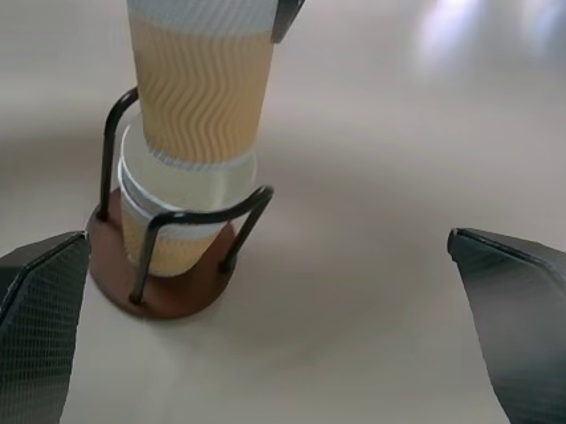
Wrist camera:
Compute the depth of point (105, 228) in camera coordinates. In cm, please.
33.9 cm
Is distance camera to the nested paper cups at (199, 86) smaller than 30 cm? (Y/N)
Y
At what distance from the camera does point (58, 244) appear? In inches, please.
3.3 in
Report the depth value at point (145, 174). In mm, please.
252 mm
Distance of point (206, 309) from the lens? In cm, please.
34.1 cm
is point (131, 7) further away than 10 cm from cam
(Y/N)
Y
